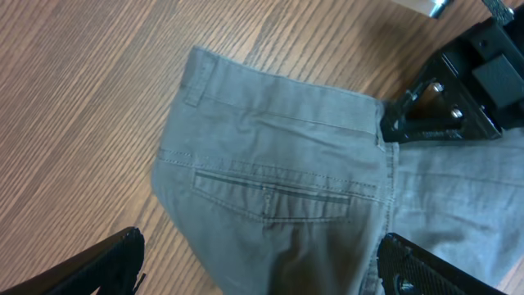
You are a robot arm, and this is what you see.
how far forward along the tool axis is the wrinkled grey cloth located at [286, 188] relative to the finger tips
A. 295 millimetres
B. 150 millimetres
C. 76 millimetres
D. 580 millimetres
B.
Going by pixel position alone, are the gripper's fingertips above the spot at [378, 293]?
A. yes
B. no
A.
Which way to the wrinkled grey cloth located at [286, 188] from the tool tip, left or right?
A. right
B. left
A.
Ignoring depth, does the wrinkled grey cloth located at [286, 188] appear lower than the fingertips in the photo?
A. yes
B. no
B.
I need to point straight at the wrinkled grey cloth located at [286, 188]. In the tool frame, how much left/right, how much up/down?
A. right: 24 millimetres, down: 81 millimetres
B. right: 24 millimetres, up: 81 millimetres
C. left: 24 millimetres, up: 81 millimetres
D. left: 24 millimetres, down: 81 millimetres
A.
